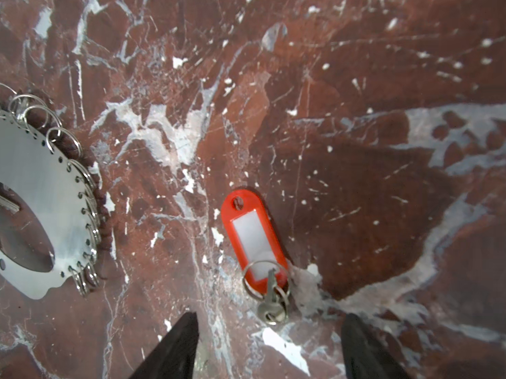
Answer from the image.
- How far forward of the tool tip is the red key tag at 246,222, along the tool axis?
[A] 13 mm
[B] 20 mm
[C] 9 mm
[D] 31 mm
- [D]
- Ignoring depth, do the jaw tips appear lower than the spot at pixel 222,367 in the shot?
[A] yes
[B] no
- [B]
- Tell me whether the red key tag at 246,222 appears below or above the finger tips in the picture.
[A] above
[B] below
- [A]
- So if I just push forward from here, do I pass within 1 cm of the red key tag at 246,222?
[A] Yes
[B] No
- [B]
